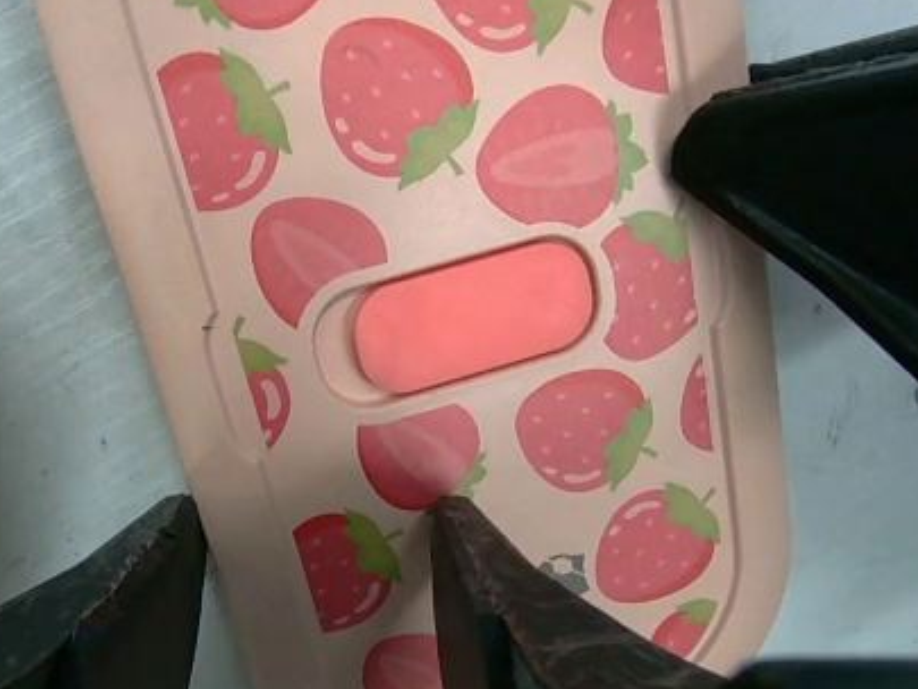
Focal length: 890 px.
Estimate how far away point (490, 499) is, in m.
0.16
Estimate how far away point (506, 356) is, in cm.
15.0
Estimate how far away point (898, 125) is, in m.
0.11
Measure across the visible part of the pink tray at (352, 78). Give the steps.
Real size ~ 10.8 cm
Opposite edges: (148, 344), (765, 288)
Size in pixels = sqrt((765 - 148)**2 + (344 - 288)**2) = 620 px
